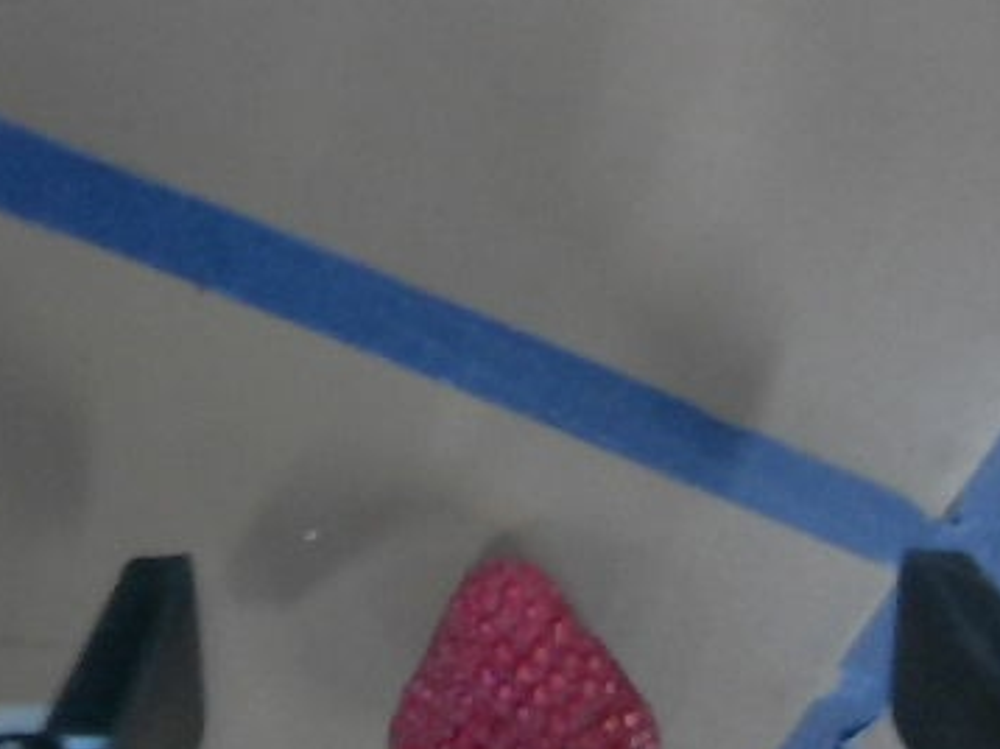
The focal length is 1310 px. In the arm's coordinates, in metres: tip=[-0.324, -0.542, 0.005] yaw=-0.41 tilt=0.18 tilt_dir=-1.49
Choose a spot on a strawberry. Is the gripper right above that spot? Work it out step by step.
Strawberry: at (523, 736)
Spot straight below the gripper: (542, 604)
Gap right in the image: about -0.004 m
Gap up in the image: about -0.005 m
Image right, in the arm's axes = (cos(yaw), sin(yaw)) = (cos(-0.41), sin(-0.41)) = (0.917, -0.399)
Image up, in the arm's axes = (-sin(yaw), cos(yaw)) = (0.399, 0.917)
Move = gap right * image right + gap up * image up = -0.004 * (0.917, -0.399) + (-0.005) * (0.399, 0.917) = (-0.006, -0.003) m
New position = tip + move = (-0.324, -0.542) + (-0.006, -0.003) = (-0.330, -0.545) m
Length of the move = sqrt((-0.006)^2 + (-0.003)^2) = 0.007 m
Lined up (within 0.02 m)? 0.007 < 0.02, so yes
